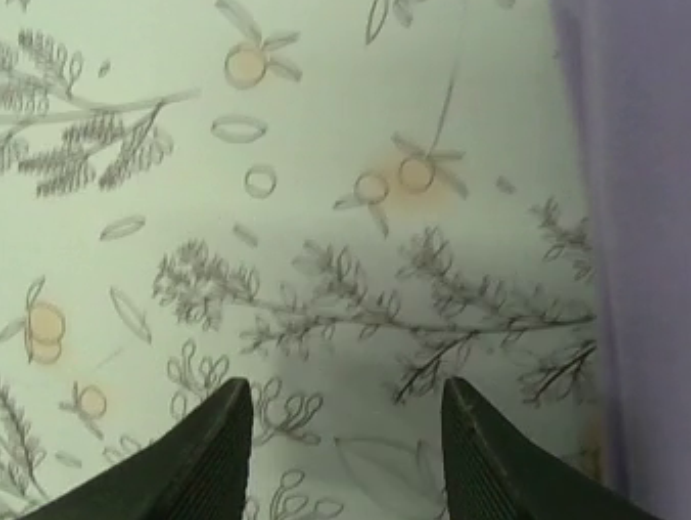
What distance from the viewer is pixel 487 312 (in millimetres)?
152

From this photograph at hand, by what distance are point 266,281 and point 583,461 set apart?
0.071m

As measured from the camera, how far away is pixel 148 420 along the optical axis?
0.575 feet

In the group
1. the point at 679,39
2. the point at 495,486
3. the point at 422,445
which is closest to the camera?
the point at 495,486

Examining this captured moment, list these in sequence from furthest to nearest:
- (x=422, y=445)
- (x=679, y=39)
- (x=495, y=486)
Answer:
(x=422, y=445)
(x=679, y=39)
(x=495, y=486)

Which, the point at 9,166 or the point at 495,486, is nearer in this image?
the point at 495,486

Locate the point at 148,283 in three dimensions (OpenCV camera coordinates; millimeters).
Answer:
(-42, 5, 171)

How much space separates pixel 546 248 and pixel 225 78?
0.071m

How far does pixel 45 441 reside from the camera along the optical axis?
183mm

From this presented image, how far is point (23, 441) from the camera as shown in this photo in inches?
7.27

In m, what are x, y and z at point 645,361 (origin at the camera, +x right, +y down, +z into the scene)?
(0.055, 0.019, 0.146)

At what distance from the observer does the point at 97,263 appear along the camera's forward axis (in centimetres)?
17.4

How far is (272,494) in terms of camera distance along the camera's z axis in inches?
6.65

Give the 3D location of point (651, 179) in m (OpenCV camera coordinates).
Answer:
(0.054, -0.014, 0.142)

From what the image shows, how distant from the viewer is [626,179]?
0.143 meters

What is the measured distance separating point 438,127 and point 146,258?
0.067 meters

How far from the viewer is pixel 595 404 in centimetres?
14.9

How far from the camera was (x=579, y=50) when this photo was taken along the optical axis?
14.3 centimetres

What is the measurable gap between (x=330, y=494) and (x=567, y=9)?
0.105m

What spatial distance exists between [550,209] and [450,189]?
19 millimetres

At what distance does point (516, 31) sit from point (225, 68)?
0.057 metres

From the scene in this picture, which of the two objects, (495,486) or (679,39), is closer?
(495,486)

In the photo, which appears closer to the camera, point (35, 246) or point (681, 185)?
point (681, 185)
